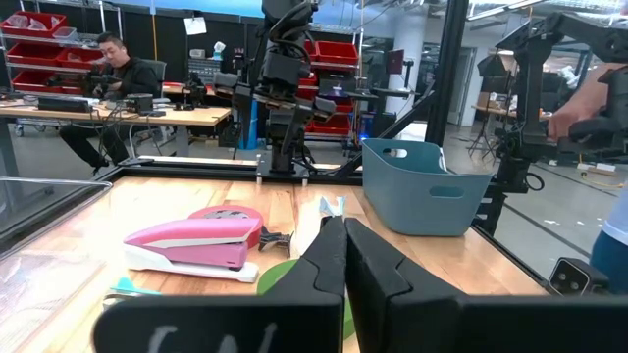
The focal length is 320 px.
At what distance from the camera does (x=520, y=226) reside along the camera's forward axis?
107.33 inches

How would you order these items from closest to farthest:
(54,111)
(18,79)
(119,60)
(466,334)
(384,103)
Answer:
(466,334)
(54,111)
(119,60)
(384,103)
(18,79)

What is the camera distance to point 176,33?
4444 millimetres

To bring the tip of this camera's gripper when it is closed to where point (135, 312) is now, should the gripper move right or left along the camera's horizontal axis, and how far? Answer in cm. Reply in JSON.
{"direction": "left", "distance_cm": 3.0}

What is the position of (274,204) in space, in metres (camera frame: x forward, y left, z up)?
(0.642, 0.085, -0.050)

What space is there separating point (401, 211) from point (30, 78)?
5.234 m

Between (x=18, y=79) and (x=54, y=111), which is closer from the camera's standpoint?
(x=54, y=111)

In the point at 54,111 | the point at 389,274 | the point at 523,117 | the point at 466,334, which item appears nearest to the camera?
the point at 466,334

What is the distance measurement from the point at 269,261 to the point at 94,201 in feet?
1.257

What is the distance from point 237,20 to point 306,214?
4.625 metres

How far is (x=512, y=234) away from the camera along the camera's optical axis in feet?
8.359

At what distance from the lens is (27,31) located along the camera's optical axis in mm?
3839

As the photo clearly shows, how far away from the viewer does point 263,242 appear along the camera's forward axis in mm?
477

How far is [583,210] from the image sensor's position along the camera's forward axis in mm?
3158

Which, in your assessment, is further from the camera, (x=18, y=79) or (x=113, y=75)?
(x=18, y=79)

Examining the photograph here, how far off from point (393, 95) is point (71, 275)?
345.6 cm

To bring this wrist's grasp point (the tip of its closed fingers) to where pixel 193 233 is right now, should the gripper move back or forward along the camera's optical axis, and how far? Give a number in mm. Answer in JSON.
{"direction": "forward", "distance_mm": 275}

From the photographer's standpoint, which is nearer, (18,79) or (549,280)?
(549,280)

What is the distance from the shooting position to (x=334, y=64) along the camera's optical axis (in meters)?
4.206

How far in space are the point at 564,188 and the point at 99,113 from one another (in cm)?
475.5

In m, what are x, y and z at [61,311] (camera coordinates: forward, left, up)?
(0.327, 0.266, -0.137)

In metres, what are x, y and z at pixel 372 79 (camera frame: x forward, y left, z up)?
(4.321, -0.759, 1.357)

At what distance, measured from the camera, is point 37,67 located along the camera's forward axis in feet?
12.706

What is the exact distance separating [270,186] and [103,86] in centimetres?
240.6

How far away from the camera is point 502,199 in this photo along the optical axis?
0.822 m

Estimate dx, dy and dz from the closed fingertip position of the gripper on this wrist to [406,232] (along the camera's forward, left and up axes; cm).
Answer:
(43.6, -14.5, -7.3)

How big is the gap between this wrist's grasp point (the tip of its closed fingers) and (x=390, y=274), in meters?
0.043
